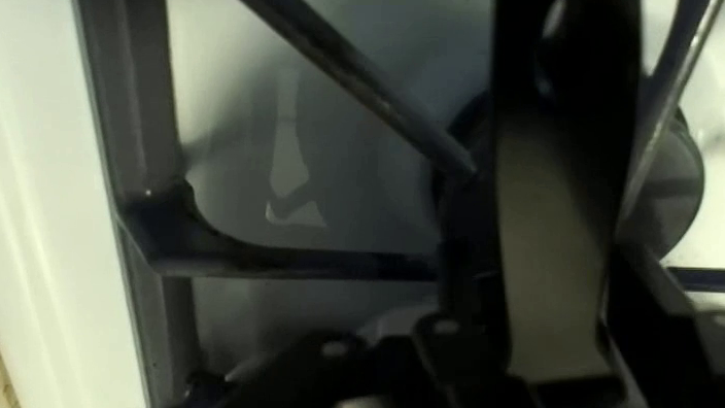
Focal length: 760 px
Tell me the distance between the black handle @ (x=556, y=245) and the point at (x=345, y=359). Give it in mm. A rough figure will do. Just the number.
39

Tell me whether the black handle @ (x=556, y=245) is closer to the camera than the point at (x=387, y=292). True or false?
True.

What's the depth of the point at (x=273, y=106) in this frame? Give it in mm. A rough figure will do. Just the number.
213

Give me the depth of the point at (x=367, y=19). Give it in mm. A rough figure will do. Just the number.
200

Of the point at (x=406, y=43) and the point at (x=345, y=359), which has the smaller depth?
point at (x=345, y=359)

